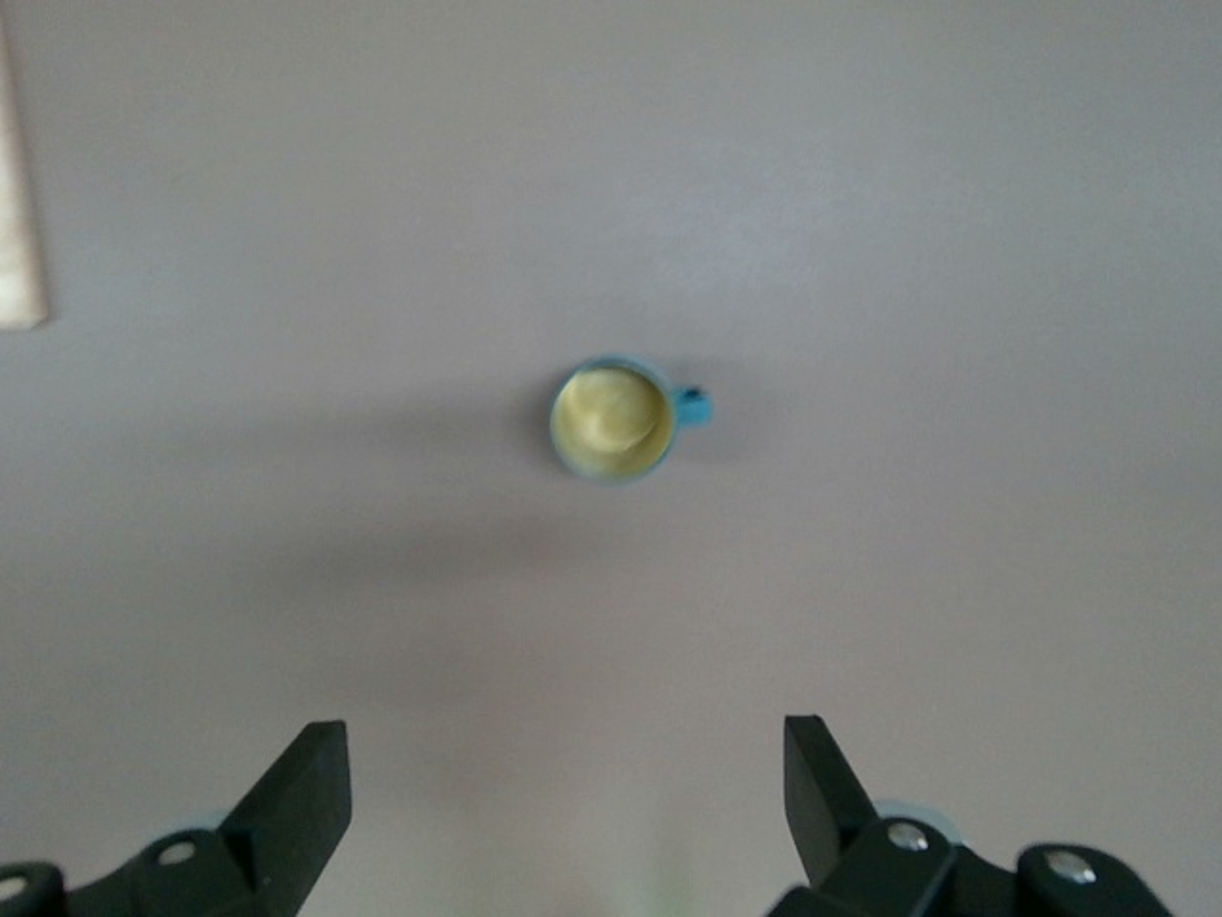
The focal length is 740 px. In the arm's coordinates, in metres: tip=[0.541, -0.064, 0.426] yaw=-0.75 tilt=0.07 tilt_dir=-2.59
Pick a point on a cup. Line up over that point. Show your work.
Cup: at (613, 423)
Where the gripper would land: (605, 441)
Gap right in the picture: about 0.006 m
Gap up in the picture: about 0.014 m
Picture right, in the arm's axes = (cos(yaw), sin(yaw)) = (cos(-0.75), sin(-0.75)) = (0.732, -0.682)
Picture up, in the arm's axes = (-sin(yaw), cos(yaw)) = (0.682, 0.732)
Move = gap right * picture right + gap up * picture up = 0.006 * (0.732, -0.682) + 0.014 * (0.682, 0.732) = (0.014, 0.006) m
New position = tip + move = (0.541, -0.064) + (0.014, 0.006) = (0.555, -0.058) m
Length of the move = sqrt(0.014^2 + 0.006^2) = 0.015 m
Lined up to begin with (within 0.02 m)? 0.015 < 0.02, so yes
